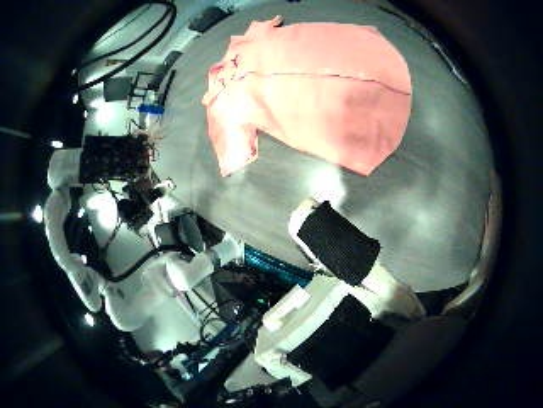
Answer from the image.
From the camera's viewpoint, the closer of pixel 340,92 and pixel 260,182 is pixel 340,92.
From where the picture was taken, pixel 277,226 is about 342 millimeters away.
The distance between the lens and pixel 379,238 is 209 millimeters.
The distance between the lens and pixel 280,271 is 468 millimeters.
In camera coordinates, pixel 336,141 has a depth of 222 millimeters.
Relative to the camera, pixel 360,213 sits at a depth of 226 millimeters.
